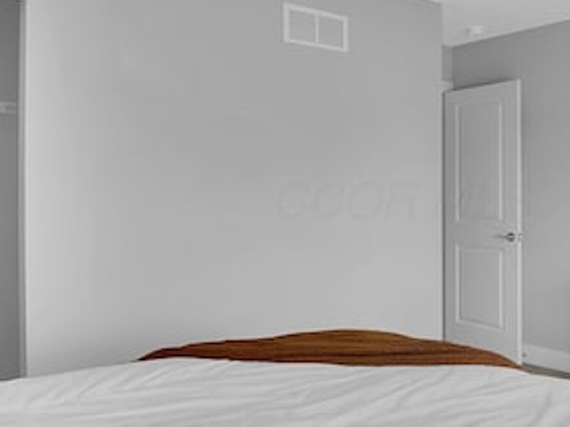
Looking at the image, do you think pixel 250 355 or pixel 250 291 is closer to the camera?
pixel 250 355

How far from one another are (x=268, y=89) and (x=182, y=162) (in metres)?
0.61

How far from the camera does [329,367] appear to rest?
75.4 inches

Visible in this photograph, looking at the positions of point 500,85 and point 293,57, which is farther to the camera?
point 500,85

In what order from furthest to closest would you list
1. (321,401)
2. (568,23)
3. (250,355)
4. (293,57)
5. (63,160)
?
(568,23) > (293,57) > (63,160) > (250,355) > (321,401)

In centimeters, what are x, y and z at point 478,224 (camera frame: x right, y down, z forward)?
(144, 8, 455)

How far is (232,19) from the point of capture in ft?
10.6

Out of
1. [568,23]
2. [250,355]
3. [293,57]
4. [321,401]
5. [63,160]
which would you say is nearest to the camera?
[321,401]

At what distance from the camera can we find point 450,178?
4.82m

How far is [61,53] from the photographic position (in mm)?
2819

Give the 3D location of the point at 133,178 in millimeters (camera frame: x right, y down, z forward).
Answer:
(-641, -158, 2976)

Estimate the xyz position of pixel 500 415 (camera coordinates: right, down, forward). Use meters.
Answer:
(0.50, 0.47, 1.41)

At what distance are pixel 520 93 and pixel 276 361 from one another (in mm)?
3181

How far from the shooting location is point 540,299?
4424 mm

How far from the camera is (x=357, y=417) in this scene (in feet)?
4.89

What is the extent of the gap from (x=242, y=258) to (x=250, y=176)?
42cm

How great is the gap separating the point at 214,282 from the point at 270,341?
3.32 feet

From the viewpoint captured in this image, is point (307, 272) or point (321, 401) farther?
point (307, 272)

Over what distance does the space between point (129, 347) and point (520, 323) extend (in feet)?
8.75

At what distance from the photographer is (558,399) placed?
1476 millimetres

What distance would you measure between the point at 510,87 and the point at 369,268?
1772 mm

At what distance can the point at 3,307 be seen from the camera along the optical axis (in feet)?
11.7

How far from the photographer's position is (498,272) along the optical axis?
440cm
